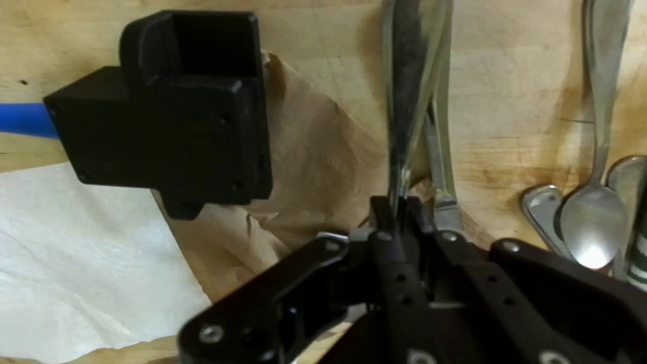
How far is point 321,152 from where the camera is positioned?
0.210m

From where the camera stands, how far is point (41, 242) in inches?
10.24

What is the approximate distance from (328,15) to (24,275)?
0.964ft

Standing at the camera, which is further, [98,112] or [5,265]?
[5,265]

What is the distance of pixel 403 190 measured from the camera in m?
0.168

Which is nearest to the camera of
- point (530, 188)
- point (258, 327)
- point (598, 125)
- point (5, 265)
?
point (258, 327)

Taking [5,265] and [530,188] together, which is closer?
[530,188]

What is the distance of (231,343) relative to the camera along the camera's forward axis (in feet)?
0.269

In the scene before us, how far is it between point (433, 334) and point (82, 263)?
0.279 metres

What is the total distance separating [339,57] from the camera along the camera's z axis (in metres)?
0.184

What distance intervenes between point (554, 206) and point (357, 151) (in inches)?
5.04

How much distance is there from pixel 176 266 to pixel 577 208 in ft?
0.869

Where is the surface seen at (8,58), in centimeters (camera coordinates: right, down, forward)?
(-16.3, -6.4, 19.1)

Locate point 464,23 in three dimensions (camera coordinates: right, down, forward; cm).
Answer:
(6.4, -7.4, 17.2)

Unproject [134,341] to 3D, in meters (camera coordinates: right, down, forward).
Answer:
(-0.165, 0.136, 0.320)

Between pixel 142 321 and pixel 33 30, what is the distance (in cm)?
22.3

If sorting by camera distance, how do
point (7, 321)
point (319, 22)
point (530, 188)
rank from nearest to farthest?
1. point (319, 22)
2. point (530, 188)
3. point (7, 321)

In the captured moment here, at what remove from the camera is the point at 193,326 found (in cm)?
8.6

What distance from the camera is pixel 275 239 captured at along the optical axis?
9.68 inches

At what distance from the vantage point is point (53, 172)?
22.9 centimetres

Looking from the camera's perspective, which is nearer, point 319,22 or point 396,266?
point 396,266

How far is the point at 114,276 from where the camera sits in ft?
0.902

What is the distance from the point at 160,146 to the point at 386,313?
125 mm
